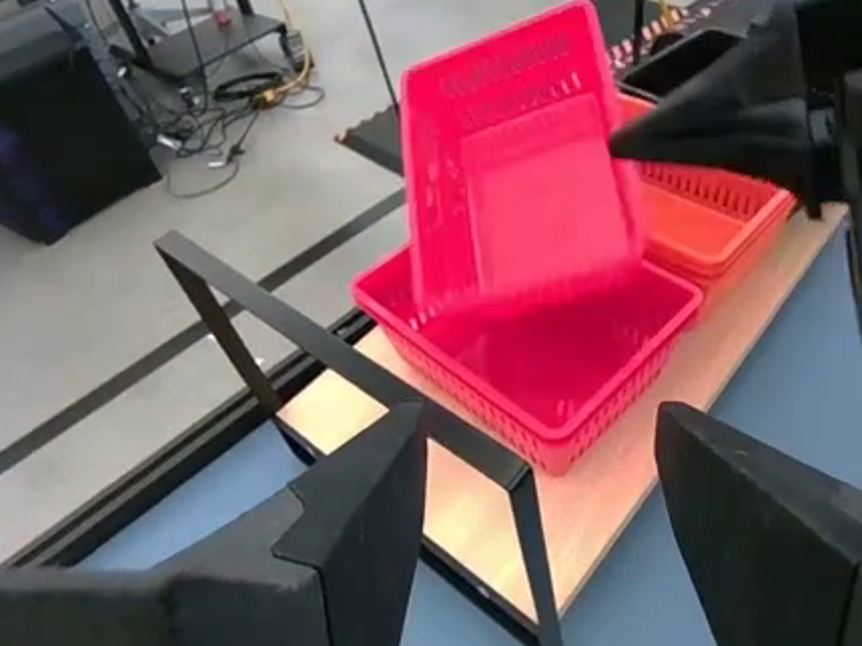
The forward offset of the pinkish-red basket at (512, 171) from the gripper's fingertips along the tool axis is 0.303 metres.
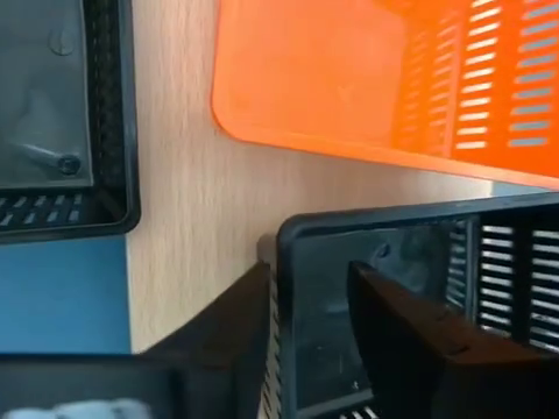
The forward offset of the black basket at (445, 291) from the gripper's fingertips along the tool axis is 0.082 metres.
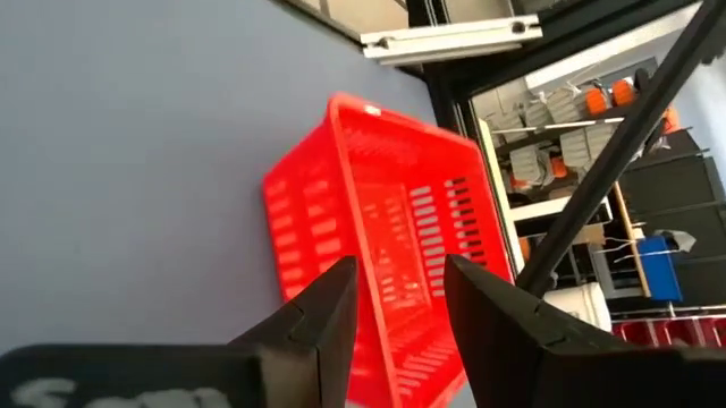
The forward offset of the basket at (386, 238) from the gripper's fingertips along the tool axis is 0.102 metres.
